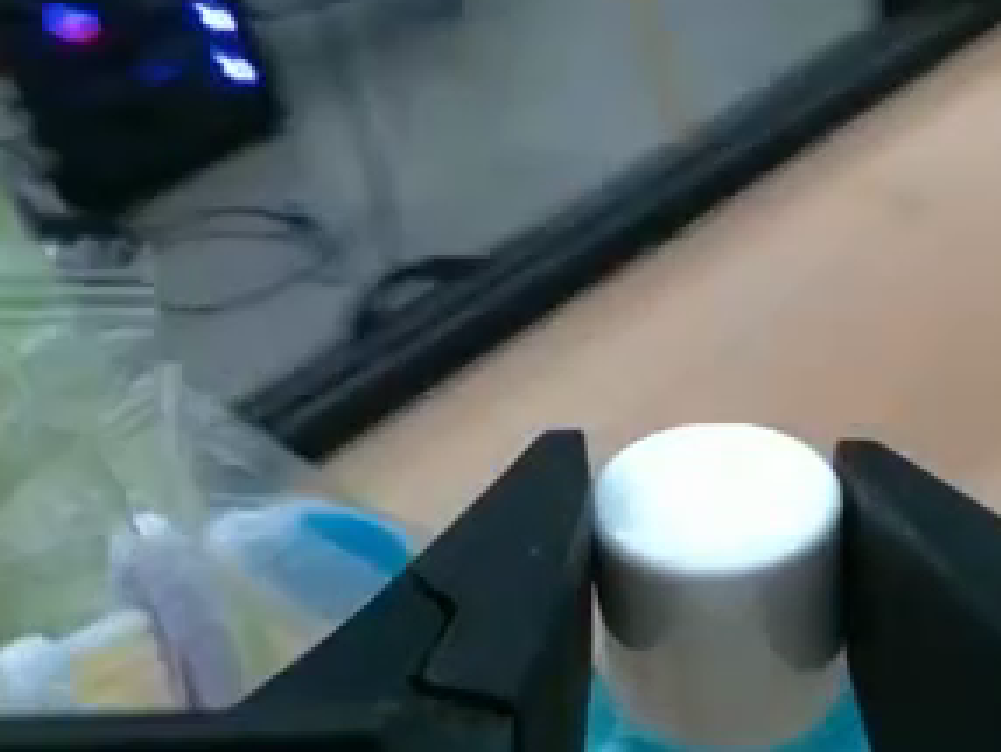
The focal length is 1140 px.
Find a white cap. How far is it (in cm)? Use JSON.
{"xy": [722, 494], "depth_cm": 9.7}
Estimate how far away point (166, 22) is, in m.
2.288
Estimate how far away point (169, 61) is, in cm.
232.0
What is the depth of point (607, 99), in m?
2.394
